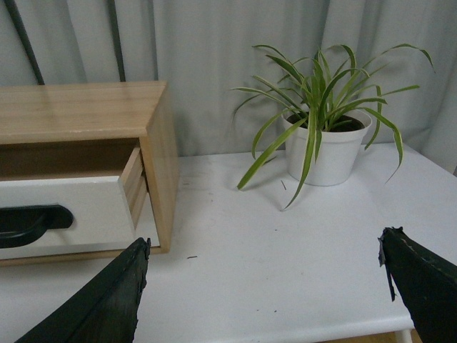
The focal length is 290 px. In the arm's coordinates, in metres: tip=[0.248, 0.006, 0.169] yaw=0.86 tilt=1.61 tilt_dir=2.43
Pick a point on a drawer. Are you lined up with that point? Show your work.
Drawer: pixel (72, 207)
Going straight down, the gripper lands: below the image
Gap right in the image ≈ -0.154 m
Gap up in the image ≈ 0.139 m
Image right, in the arm's axes = (cos(yaw), sin(yaw)) = (cos(0.86), sin(0.86)) = (0.652, 0.758)
Image up, in the arm's axes = (-sin(yaw), cos(yaw)) = (-0.758, 0.652)
Move = gap right · image right + gap up · image up = -0.154 · (0.652, 0.758) + 0.139 · (-0.758, 0.652) = (-0.206, -0.026) m
Goal = tip + move = (0.248, 0.006) + (-0.206, -0.026) = (0.042, -0.020) m
Distance to move = √((-0.206)² + (-0.026)²) = 0.208 m
Lined up (within 0.02 m)? 0.208 ≥ 0.02, so no
